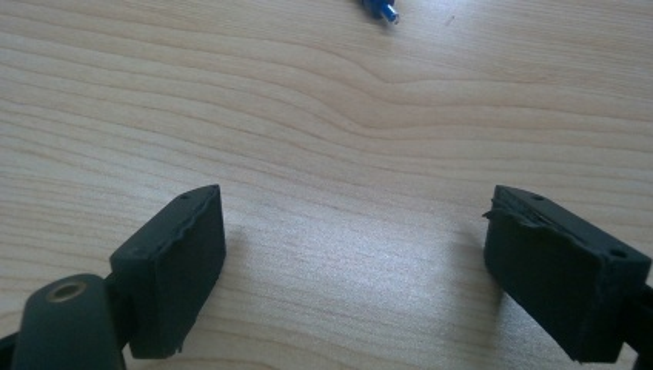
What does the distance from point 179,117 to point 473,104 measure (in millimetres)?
115

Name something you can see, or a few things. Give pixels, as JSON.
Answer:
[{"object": "pen", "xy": [381, 11]}]

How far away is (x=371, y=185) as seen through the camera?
11.5 centimetres

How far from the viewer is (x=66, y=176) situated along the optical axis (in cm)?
11.6

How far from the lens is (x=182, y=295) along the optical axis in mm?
69

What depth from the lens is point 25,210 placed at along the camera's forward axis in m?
0.11

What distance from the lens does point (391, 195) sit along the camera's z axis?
0.11 m

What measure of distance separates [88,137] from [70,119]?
1.4 cm

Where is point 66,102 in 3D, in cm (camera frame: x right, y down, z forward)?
(-10.3, -3.3, 13.2)

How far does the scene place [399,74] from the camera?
5.48 inches

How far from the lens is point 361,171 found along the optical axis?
0.384 ft

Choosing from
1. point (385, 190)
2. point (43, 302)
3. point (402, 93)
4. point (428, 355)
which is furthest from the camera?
point (402, 93)

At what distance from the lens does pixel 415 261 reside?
0.10 meters

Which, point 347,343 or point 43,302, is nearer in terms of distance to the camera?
point 43,302

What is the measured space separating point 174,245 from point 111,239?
0.180ft

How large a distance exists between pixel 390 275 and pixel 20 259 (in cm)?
11.3

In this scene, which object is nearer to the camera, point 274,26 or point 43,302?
point 43,302

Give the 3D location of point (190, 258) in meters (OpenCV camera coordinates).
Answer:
(-0.029, 0.016, 0.071)
